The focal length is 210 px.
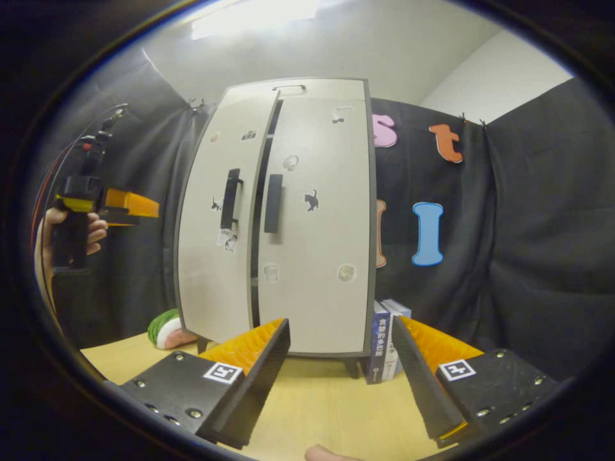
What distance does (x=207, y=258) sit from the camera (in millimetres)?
454

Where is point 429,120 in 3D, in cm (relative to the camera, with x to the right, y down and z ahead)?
(62.0, -68.9, 80.2)

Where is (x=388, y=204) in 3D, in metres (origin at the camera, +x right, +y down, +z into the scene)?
(0.335, -0.126, 0.801)

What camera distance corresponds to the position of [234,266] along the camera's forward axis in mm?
429

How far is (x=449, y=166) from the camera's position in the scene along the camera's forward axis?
77.6 cm

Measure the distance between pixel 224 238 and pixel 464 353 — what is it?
471mm

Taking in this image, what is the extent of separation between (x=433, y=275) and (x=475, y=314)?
42.6 centimetres

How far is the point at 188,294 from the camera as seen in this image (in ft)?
1.523

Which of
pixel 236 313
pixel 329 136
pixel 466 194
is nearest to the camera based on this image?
pixel 236 313

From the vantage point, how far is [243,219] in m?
0.437

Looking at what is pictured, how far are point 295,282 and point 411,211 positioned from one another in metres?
0.629

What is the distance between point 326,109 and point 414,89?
5.973 ft

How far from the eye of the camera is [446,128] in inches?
30.77

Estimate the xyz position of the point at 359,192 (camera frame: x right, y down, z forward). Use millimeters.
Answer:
(118, -102, 459)

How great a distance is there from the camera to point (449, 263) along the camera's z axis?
758 mm

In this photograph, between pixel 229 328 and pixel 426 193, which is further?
pixel 426 193

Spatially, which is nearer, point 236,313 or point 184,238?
point 236,313

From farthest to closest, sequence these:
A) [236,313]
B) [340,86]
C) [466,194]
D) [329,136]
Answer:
[466,194] > [340,86] > [329,136] > [236,313]

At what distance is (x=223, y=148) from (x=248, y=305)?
458 millimetres

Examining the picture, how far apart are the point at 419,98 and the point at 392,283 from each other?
84.84 inches

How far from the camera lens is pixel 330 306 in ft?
1.410

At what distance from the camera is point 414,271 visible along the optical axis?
78.0 cm

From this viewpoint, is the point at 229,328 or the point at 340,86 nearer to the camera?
the point at 229,328
